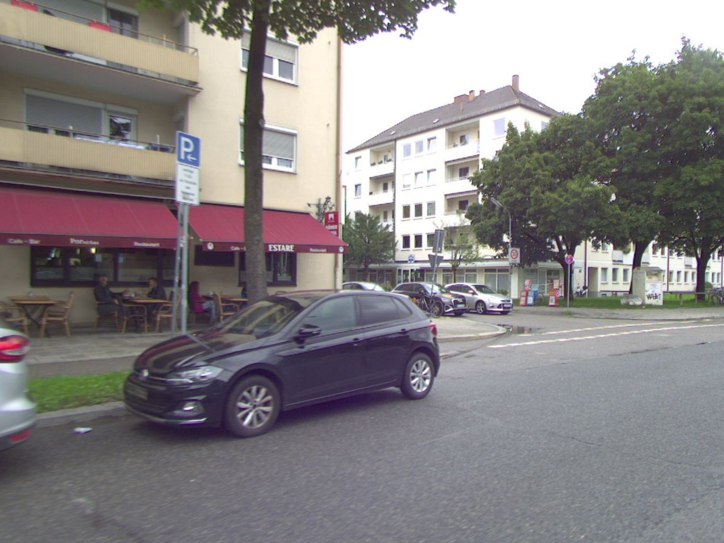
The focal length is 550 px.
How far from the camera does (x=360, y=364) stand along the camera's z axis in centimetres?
657

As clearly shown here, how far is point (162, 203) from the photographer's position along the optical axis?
15.2 metres

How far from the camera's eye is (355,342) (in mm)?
6460

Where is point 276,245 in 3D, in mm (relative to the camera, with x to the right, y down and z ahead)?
(-2275, -682, 15083)

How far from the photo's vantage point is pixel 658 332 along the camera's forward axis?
1692 cm

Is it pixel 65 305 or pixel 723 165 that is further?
pixel 723 165

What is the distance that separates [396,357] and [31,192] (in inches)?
425

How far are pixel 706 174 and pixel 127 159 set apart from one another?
1045 inches

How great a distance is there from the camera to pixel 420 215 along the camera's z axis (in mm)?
53090

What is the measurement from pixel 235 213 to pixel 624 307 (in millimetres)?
22220

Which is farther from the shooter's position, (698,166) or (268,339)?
(698,166)

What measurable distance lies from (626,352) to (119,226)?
39.1ft

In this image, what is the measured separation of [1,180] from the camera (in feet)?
43.6

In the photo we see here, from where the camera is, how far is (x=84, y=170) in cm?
1425

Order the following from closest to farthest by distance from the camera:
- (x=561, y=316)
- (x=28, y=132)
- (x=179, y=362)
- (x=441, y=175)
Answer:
(x=179, y=362) < (x=28, y=132) < (x=561, y=316) < (x=441, y=175)

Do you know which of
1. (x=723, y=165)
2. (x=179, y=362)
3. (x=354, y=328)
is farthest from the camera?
(x=723, y=165)

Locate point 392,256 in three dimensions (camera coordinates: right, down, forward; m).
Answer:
(3.22, -1.45, 55.98)

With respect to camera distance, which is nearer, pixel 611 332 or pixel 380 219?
pixel 611 332

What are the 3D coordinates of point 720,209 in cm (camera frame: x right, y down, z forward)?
(1850, -311, 2709)

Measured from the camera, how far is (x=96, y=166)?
14308 mm

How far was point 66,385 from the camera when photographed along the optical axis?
7184 mm

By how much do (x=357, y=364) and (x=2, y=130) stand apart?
36.8 feet

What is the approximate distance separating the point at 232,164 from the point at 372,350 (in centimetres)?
1165
